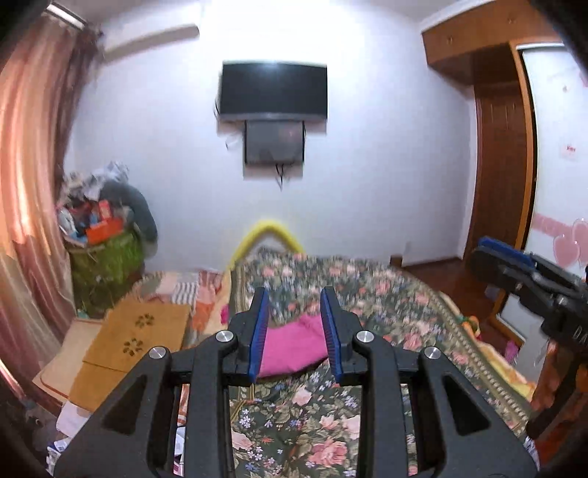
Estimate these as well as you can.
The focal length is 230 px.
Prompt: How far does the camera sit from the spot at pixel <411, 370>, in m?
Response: 0.063m

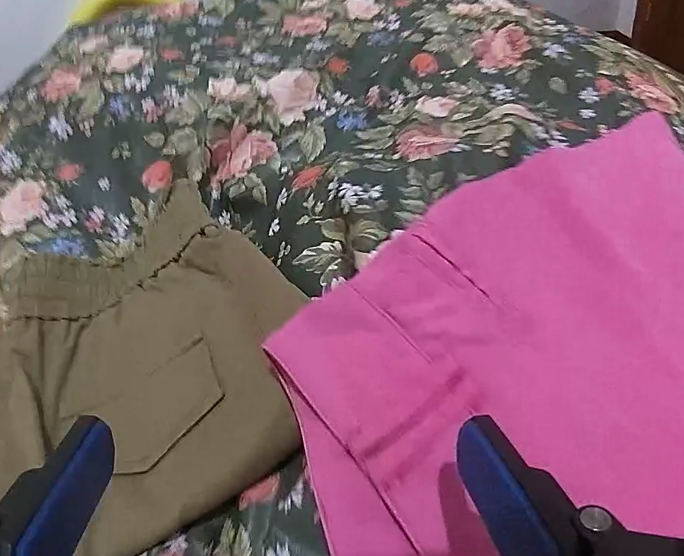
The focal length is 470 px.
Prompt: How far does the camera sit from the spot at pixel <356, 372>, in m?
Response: 0.159m

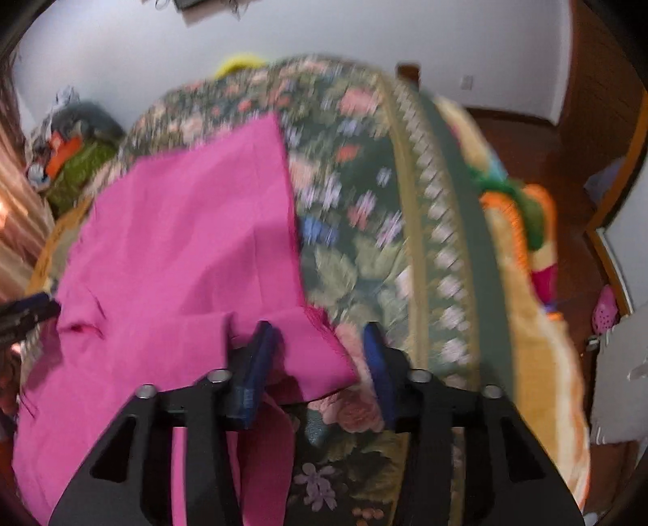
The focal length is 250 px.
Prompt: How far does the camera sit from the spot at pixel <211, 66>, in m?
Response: 0.885m

